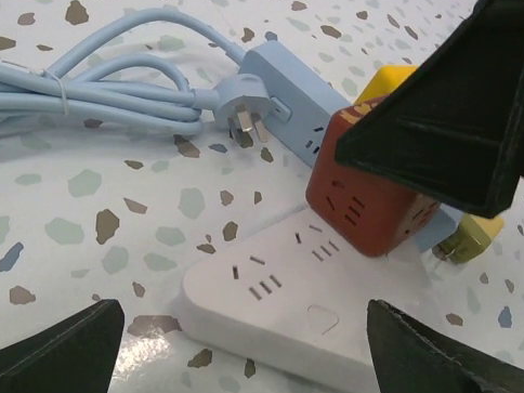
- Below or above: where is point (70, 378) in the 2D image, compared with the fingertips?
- In the 2D image, point (70, 378) is below the fingertips.
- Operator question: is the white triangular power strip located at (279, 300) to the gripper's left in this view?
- No
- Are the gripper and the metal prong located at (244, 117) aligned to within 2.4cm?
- Yes
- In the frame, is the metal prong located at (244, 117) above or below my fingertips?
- The metal prong located at (244, 117) appears above the fingertips in the frame.
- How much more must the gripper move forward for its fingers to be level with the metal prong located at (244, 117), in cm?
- The approach-axis offset between the TCP and the metal prong located at (244, 117) is 13.8cm.
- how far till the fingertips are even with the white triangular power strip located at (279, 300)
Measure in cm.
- In the gripper's forward direction, the gap from the tips to the white triangular power strip located at (279, 300) measures 2.9cm.
